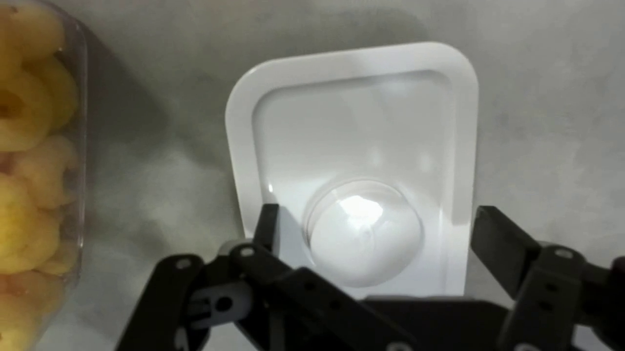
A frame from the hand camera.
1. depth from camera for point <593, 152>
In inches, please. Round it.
Estimated at 8 inches.
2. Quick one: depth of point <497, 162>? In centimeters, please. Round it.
Roughly 19 centimeters from the viewpoint.
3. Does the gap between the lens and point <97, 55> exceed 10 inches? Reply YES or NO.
NO
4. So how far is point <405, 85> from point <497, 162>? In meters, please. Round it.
~0.07 meters
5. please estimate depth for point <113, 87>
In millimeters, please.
Approximately 161 millimeters.
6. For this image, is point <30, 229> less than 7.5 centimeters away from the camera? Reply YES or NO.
NO
